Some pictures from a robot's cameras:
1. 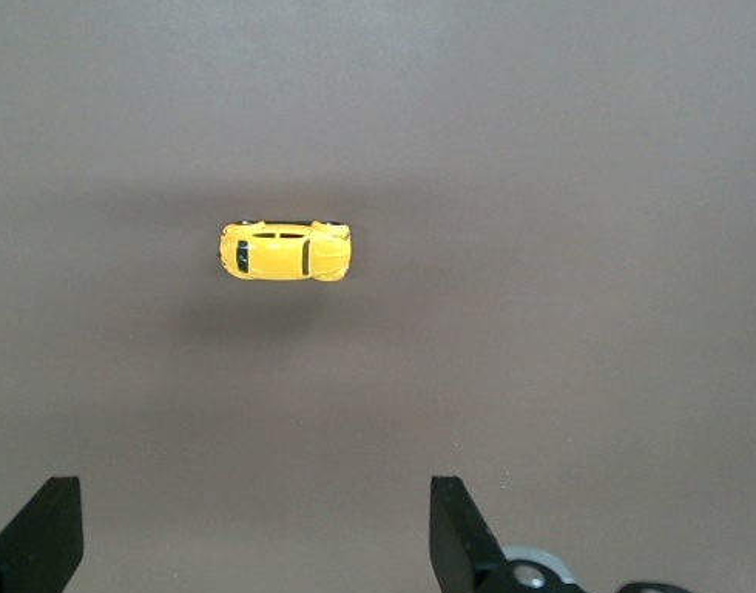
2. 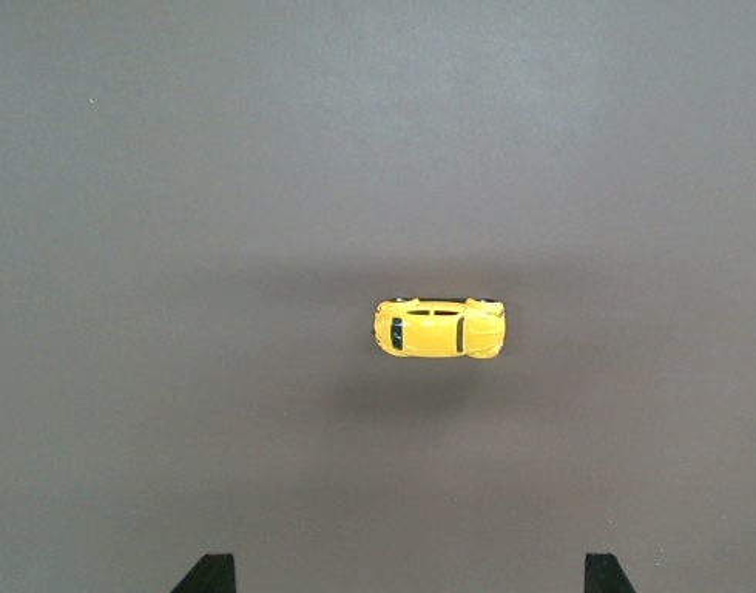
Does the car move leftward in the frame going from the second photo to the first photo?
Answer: yes
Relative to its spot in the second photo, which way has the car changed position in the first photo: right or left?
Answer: left
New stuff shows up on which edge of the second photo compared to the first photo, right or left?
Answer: left
